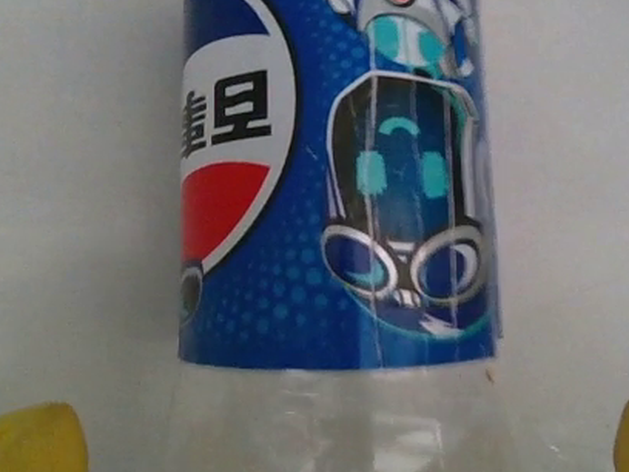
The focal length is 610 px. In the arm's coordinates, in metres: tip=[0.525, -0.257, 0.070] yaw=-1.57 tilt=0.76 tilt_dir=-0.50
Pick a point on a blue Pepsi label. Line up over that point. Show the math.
Blue Pepsi label: pixel (335, 116)
Spot straight below the gripper: (348, 433)
Error right in the picture ≈ -0.009 m
Error up in the picture ≈ 0.045 m
Picture right, in the arm's axes = (cos(yaw), sin(yaw)) = (cos(-1.57), sin(-1.57)) = (0.001, -1.000)
Picture up, in the arm's axes = (-sin(yaw), cos(yaw)) = (1.000, 0.001)
Move = error right × picture right + error up × picture up = -0.009 × (0.001, -1.000) + 0.045 × (1.000, 0.001) = (0.045, 0.009) m
New position = tip + move = (0.525, -0.257) + (0.045, 0.009) = (0.570, -0.248) m
Distance to move = √(0.045² + 0.009²) = 0.046 m
Lined up already (within 0.02 m)? 0.046 ≥ 0.02, so no
